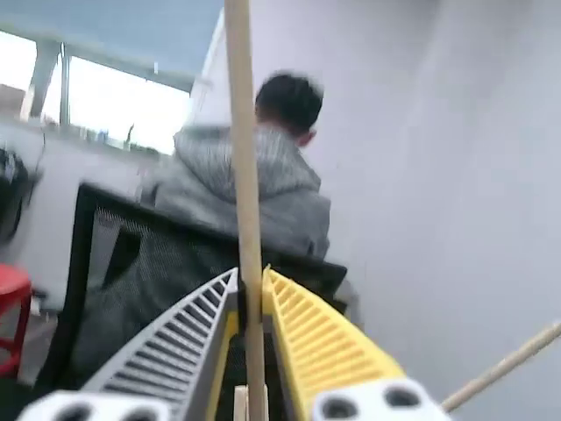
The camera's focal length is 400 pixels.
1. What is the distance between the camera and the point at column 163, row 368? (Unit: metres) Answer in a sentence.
The distance from the camera to the point at column 163, row 368 is 0.09 metres.
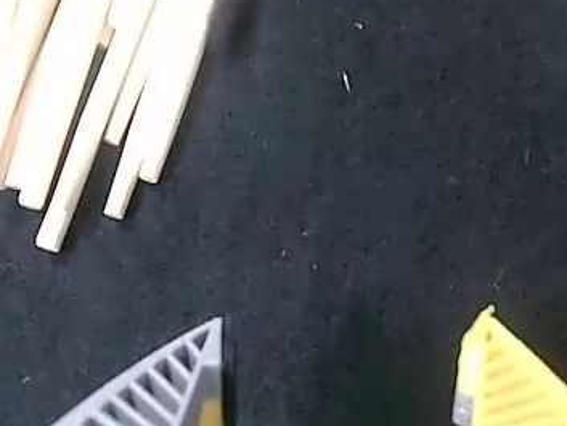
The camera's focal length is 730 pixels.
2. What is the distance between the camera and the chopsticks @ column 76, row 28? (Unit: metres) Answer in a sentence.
The distance from the camera to the chopsticks @ column 76, row 28 is 0.18 metres.
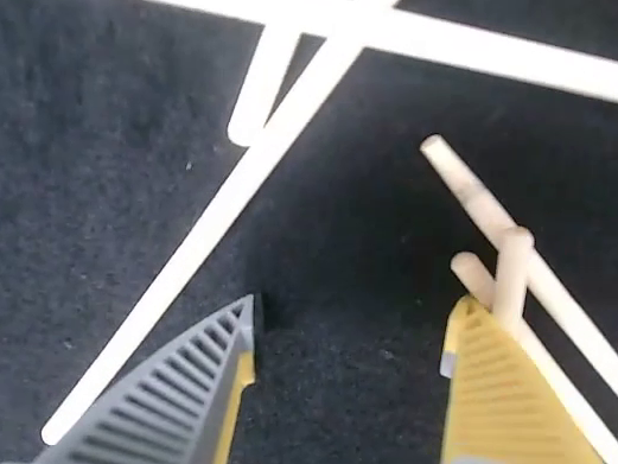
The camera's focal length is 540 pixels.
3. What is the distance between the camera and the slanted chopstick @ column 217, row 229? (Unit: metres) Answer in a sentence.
The distance from the camera to the slanted chopstick @ column 217, row 229 is 0.11 metres.
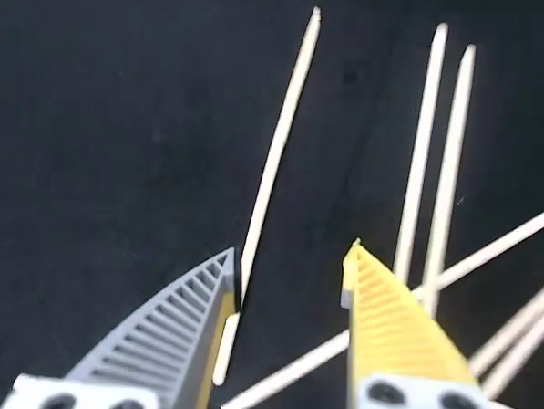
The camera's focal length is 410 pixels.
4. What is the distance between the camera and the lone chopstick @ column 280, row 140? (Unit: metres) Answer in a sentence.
The distance from the camera to the lone chopstick @ column 280, row 140 is 0.21 metres.
